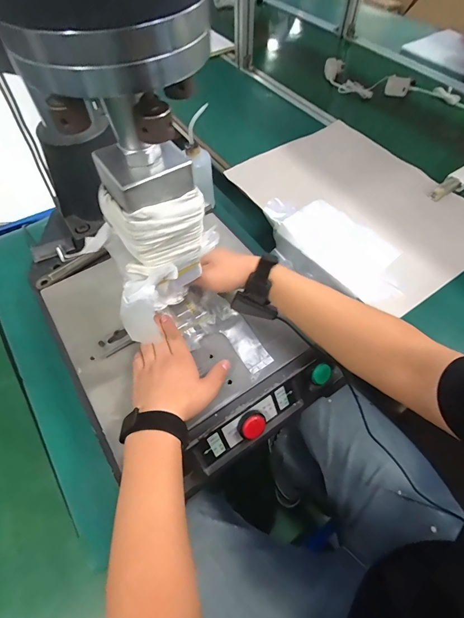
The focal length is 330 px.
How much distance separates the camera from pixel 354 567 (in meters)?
0.510

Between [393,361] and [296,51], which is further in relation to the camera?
[296,51]

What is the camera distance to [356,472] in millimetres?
596

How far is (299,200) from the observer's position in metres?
0.785

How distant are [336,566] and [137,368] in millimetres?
437

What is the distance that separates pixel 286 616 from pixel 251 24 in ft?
4.469

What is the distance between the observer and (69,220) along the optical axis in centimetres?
63.3

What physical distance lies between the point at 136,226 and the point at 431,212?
2.130 feet

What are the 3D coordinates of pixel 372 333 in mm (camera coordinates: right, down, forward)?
(172, 30, 409)

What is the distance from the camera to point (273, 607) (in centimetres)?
48.5

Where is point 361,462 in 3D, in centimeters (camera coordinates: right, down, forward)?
(23.3, 27.5, 59.7)

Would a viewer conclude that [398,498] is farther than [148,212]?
Yes

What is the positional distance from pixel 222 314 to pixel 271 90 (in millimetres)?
808

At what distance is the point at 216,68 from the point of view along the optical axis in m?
1.130

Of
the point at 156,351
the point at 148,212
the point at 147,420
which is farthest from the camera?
the point at 156,351

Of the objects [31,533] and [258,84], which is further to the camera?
[31,533]

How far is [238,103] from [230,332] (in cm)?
90.7

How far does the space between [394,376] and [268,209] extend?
1.416ft

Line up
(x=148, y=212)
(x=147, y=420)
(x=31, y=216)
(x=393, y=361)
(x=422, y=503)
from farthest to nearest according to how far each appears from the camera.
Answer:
(x=31, y=216) > (x=422, y=503) > (x=393, y=361) > (x=147, y=420) > (x=148, y=212)

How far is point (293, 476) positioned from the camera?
90.9 cm

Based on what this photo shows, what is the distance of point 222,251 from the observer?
0.480 m

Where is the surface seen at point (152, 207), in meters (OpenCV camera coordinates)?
(-0.077, -0.099, 0.325)

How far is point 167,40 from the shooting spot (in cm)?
23.2
